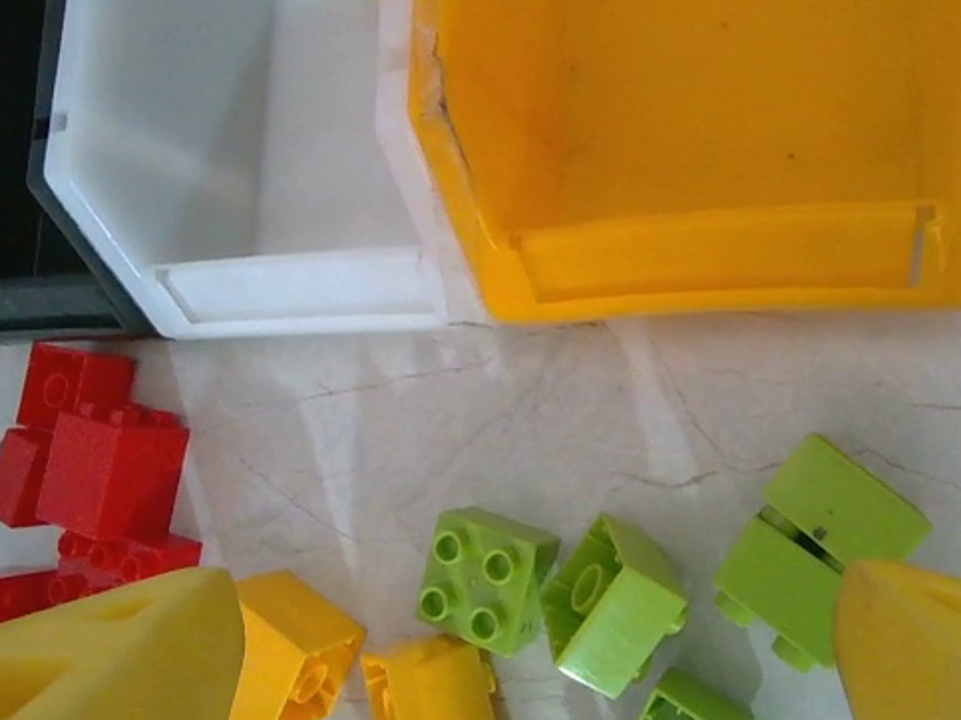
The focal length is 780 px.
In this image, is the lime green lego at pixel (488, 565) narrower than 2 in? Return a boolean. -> True
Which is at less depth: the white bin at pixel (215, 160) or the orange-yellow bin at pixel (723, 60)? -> The orange-yellow bin, I think.
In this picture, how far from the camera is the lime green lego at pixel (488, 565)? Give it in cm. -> Somewhere near 21.3 cm.
